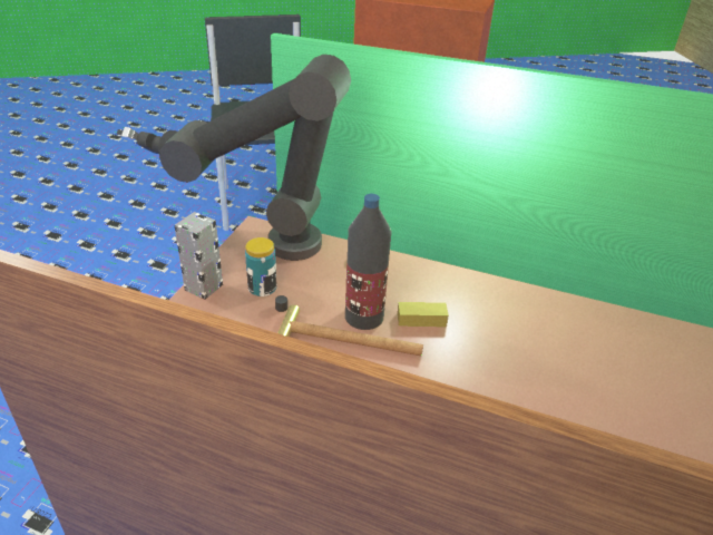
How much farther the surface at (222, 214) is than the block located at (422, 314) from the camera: 1.49 meters.
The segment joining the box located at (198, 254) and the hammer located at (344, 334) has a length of 0.36 meters.
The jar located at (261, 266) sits 1.41 meters from the camera.
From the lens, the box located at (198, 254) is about 1.37 meters away.
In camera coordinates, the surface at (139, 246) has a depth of 2.80 meters.
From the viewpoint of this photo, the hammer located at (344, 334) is 1.34 meters away.
